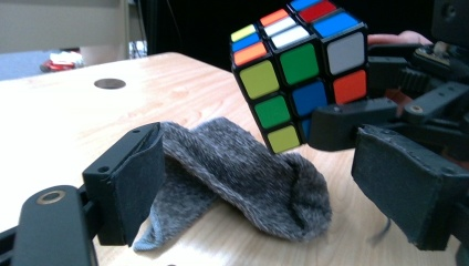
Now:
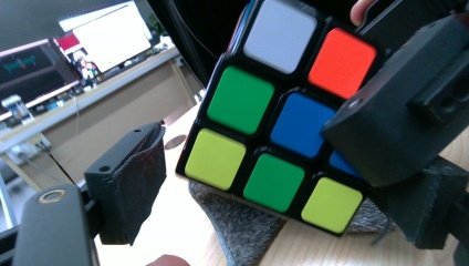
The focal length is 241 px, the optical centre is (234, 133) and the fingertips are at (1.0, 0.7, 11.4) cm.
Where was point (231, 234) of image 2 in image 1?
[162, 202]
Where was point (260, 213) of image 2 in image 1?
[194, 192]
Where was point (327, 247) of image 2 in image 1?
[243, 241]
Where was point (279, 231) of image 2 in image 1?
[205, 213]
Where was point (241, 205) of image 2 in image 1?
[179, 178]
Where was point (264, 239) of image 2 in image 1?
[192, 217]
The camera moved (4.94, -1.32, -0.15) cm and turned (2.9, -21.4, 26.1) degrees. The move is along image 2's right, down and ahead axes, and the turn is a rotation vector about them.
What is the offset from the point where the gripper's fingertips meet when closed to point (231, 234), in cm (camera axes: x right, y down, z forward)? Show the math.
Match in image 1: (162, 202)
Lens distortion: small
Without the rotation = (162, 202) rotated by (-2.9, 21.4, -26.1) degrees = (291, 219)
Parallax in x = 291 - 231 = 60 px
Pixels from centre = 291 - 234 = 57 px
Depth = (focal length × move right - pixels from centre × move ahead) / parallax = (241 × 4.94 - 57 × (-0.15)) / 60 = (1190.54 - (-8.55)) / 60 = 1199.09 / 60 = 20.0 cm
Right of the camera = (x - centre x) × depth / focal length = (231 - 234) × 20.0 / 241 = -0.2 cm
Down from the camera = (y - centre y) × depth / focal length = (234 - 133) × 20.0 / 241 = 8.4 cm
From the fingertips = (right, down, depth) - fingertips = (-0.2, 8.4, 20.0) - (1.0, 0.7, 11.4) = (-1.2, 7.7, 8.6) cm
Between the fingers? no
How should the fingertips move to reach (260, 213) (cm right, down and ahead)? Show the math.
Match in image 1: (194, 192)
Lens distortion: small
Without the rotation = (194, 192) rotated by (-2.9, 21.4, -26.1) degrees = (317, 198)
Parallax in x = 317 - 260 = 57 px
Pixels from centre = 317 - 234 = 83 px
Depth = (focal length × move right - pixels from centre × move ahead) / parallax = (241 × 4.94 - 83 × (-0.15)) / 57 = (1190.54 - (-12.45)) / 57 = 1202.99 / 57 = 21.1 cm
Right of the camera = (x - centre x) × depth / focal length = (260 - 234) × 21.1 / 241 = 2.3 cm
Down from the camera = (y - centre y) × depth / focal length = (213 - 133) × 21.1 / 241 = 7.0 cm
From the fingertips = (right, down, depth) - fingertips = (2.3, 7.0, 21.1) - (1.0, 0.7, 11.4) = (1.3, 6.3, 9.7) cm
Between the fingers? no
